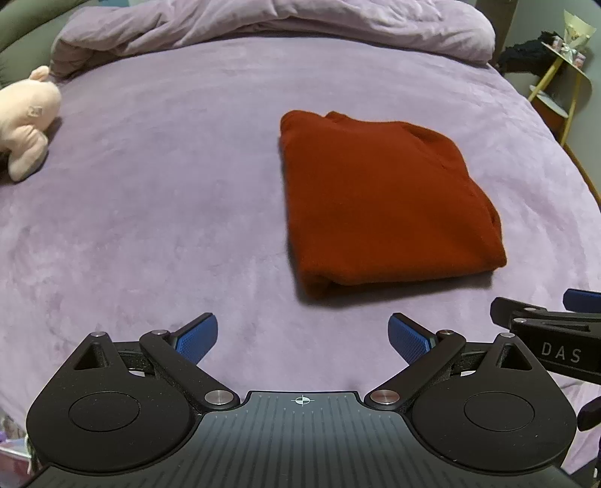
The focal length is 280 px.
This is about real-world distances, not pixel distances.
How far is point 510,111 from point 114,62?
120.0cm

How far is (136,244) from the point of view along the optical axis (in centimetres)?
27.5

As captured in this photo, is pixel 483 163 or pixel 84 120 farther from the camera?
pixel 84 120

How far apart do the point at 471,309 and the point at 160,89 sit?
0.663 meters

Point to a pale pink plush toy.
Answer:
[26, 120]

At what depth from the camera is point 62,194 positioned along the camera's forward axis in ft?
1.037

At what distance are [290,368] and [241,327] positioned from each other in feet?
0.178

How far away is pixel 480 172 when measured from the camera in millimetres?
360

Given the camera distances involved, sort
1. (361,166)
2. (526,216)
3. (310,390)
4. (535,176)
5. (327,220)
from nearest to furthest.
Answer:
(310,390), (327,220), (361,166), (526,216), (535,176)

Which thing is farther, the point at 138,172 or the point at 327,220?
the point at 138,172

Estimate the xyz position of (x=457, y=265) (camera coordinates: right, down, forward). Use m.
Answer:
(0.145, 0.016, 0.234)

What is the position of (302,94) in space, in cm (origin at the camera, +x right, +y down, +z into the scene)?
(0.2, -27.3, 44.6)

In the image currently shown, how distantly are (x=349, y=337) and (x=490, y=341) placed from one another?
14.7cm

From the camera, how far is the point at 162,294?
9.66 inches

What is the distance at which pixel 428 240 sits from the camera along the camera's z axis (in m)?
0.238

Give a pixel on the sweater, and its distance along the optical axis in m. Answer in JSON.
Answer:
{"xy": [382, 202], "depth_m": 0.248}

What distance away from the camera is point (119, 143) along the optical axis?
37.8 centimetres

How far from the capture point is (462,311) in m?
0.239

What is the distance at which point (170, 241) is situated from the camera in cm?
27.9
